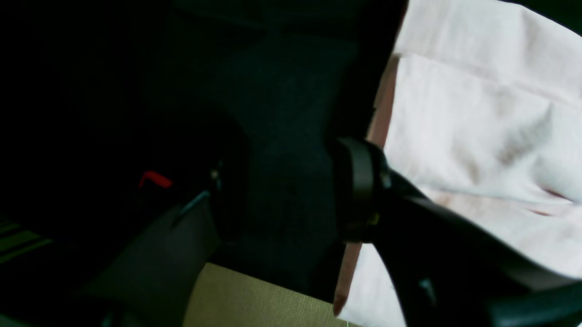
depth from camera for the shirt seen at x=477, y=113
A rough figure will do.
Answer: Approximately 15 centimeters.
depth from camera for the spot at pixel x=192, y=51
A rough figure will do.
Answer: Approximately 18 centimeters.
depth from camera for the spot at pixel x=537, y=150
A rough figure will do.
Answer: Approximately 14 centimeters.
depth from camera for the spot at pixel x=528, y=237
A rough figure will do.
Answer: Approximately 16 centimeters.
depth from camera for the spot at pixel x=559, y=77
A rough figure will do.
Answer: Approximately 14 centimeters.
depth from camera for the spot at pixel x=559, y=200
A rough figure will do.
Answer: Approximately 15 centimeters.
